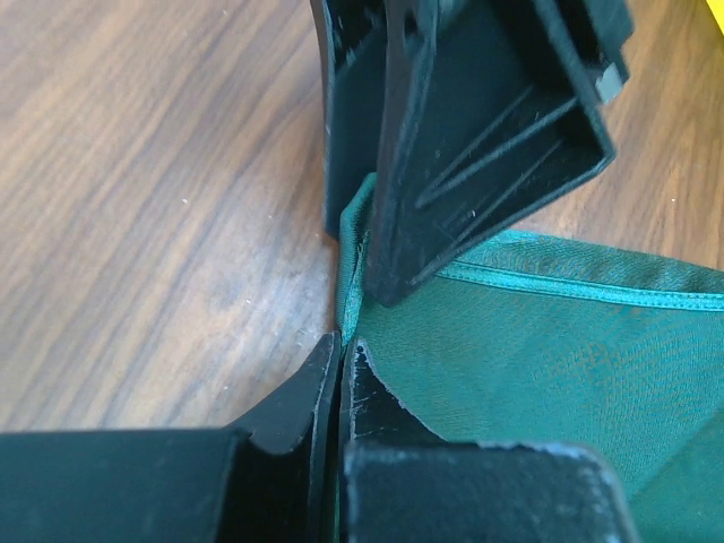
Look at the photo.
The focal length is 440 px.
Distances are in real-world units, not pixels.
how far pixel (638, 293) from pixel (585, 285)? 2.6 centimeters.
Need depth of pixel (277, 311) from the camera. 18.0 centimeters.
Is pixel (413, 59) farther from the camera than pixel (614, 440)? No.
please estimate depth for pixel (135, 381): 16.6 centimeters.
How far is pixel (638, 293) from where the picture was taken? 19.6 centimeters.
